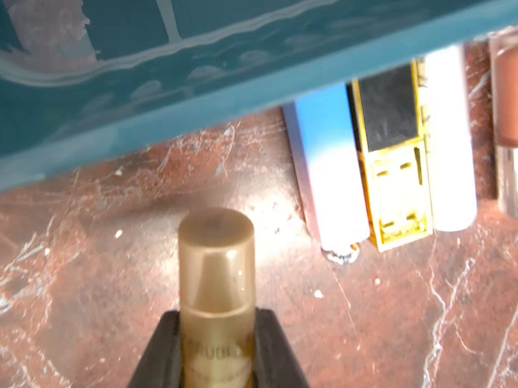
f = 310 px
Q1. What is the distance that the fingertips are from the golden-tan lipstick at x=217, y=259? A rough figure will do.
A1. 36 mm

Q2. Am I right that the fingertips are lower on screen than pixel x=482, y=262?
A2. yes

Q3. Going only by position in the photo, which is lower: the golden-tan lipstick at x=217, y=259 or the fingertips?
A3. the fingertips

